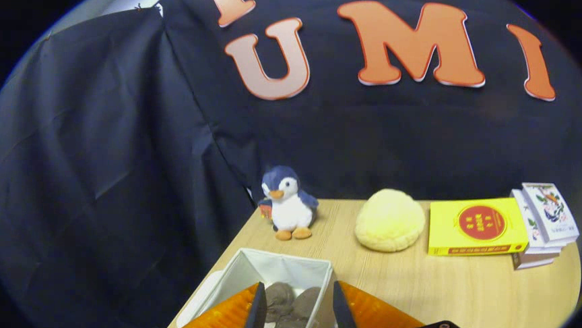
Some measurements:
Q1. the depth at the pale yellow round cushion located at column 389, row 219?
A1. 16.8 inches

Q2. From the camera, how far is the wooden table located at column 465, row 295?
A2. 10.5 inches

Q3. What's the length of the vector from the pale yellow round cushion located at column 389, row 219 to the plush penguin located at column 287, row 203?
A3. 10.6 inches

